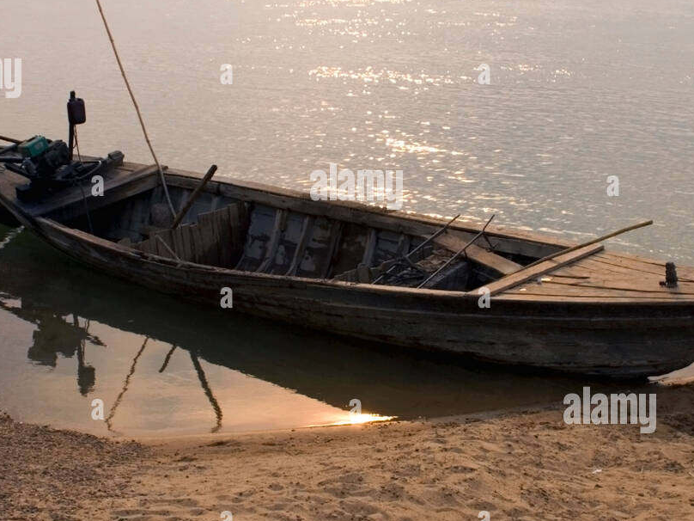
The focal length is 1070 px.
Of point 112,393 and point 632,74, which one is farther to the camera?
point 632,74

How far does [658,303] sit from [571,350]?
93cm

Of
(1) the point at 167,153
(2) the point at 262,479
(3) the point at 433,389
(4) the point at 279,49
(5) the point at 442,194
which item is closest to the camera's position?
(2) the point at 262,479

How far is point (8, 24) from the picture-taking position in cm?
3777

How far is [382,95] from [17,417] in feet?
52.0

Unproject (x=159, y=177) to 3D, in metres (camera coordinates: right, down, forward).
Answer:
(-2.41, -1.06, 13.73)

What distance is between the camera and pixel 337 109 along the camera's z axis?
894 inches

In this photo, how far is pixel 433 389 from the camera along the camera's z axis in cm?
1000

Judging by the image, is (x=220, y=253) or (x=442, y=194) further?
(x=442, y=194)

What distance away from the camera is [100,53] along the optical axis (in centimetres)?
3113

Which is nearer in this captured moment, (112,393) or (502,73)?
(112,393)

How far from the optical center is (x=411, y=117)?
71.6 feet

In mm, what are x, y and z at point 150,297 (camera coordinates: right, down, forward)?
(-2334, 443, 12768)

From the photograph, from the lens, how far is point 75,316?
1259 cm

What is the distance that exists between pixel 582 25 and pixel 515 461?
1217 inches

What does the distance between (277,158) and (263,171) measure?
2.92 feet

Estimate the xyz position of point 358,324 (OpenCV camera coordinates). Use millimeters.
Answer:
(112, 614, 10313)

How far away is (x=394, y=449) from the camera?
26.9 feet

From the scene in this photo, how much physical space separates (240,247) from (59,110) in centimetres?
1183

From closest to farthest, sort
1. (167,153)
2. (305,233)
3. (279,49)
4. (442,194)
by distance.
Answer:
(305,233) → (442,194) → (167,153) → (279,49)

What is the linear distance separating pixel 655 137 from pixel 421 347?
11246 millimetres

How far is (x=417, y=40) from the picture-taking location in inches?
1308

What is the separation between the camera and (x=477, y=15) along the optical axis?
40.2 m
